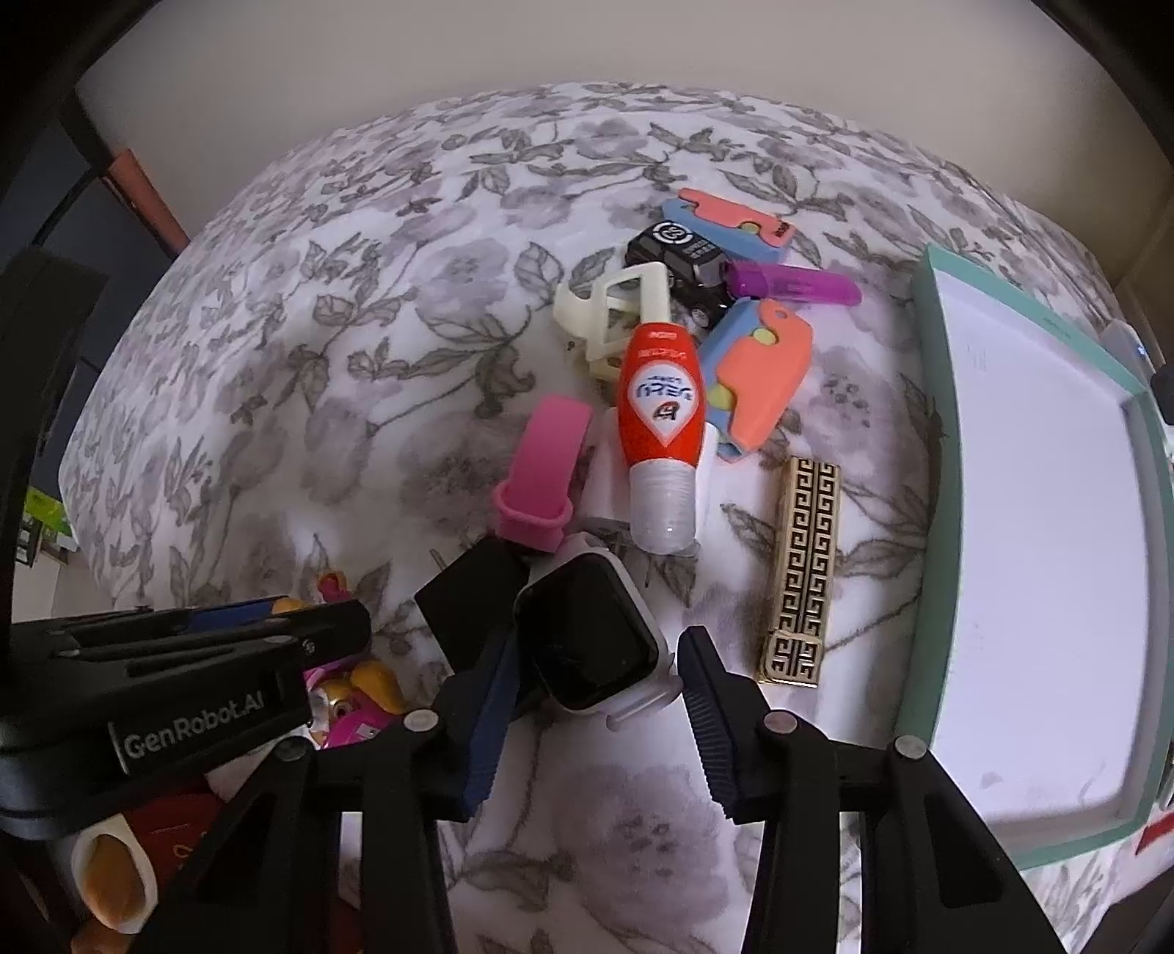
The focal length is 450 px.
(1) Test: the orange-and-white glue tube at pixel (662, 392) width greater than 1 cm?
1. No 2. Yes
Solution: 2
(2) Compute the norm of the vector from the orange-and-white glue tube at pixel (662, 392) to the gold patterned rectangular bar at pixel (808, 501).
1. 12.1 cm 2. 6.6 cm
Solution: 2
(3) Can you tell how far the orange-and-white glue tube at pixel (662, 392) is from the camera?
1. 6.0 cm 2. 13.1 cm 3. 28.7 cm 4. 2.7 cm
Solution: 2
